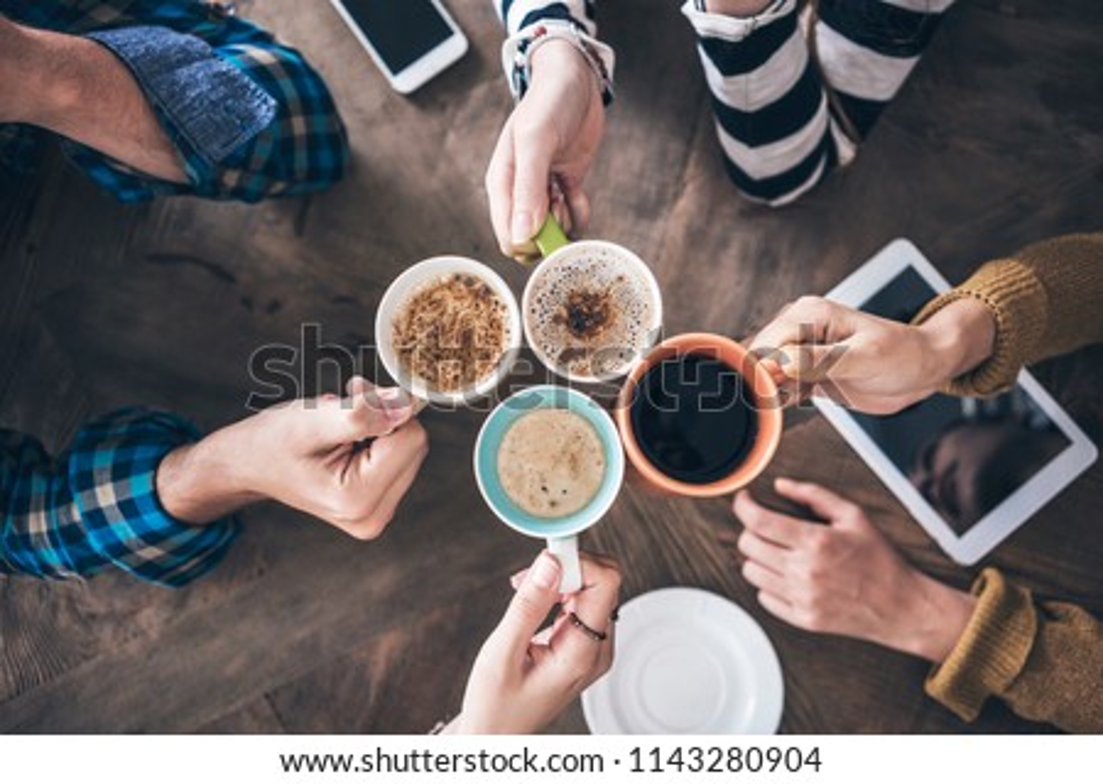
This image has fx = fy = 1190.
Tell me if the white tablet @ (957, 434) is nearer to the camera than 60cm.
no
